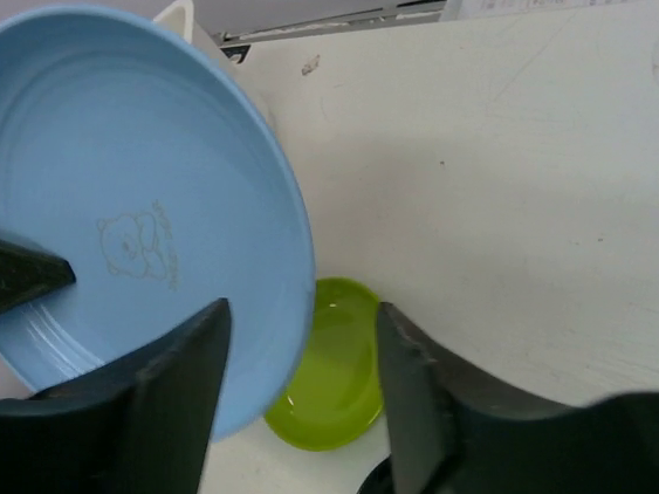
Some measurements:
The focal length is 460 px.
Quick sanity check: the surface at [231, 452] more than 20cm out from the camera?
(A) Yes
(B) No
(A)
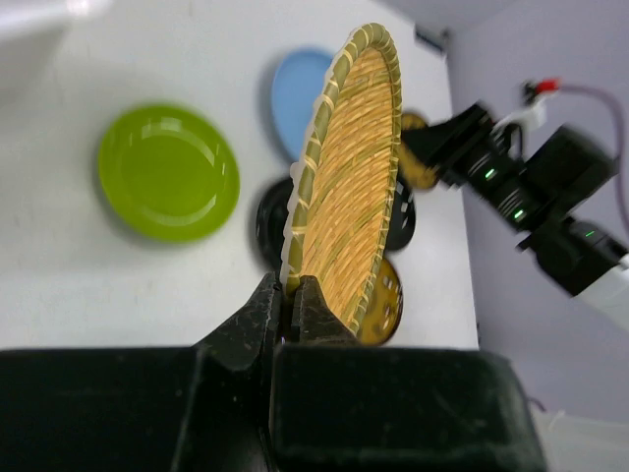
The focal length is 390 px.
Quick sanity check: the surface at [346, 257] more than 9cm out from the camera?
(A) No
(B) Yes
(B)
